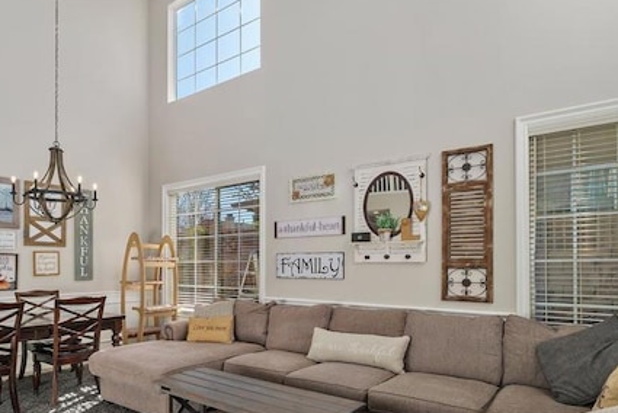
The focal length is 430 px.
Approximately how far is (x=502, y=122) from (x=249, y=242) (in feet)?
8.91

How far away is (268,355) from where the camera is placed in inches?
138

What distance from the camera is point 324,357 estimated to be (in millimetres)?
3362

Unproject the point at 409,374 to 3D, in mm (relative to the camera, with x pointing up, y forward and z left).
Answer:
(-1178, 3017, -689)

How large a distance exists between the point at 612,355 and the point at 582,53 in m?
2.01

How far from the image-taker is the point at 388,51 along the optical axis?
404 centimetres

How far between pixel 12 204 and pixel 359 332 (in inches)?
154

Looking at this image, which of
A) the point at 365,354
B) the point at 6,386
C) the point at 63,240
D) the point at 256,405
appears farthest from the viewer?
the point at 63,240

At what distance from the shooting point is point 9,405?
3293mm

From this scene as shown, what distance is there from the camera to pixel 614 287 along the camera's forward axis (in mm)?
3054

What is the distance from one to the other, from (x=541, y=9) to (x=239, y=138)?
9.75 ft

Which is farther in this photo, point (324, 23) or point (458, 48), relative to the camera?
point (324, 23)

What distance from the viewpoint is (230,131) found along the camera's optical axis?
5.06 metres

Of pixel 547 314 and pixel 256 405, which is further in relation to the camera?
pixel 547 314

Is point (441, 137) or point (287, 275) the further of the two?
point (287, 275)

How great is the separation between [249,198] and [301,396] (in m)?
2.77

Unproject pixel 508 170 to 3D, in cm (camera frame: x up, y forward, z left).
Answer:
(25, 339, -145)

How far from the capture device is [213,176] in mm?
5172

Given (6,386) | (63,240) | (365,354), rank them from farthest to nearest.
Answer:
(63,240)
(6,386)
(365,354)

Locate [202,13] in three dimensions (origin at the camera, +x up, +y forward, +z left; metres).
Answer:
(2.48, 5.72, 1.40)

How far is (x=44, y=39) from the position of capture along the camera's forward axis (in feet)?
16.2

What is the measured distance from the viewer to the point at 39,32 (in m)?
4.89

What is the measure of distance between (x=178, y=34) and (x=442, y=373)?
5.33 metres
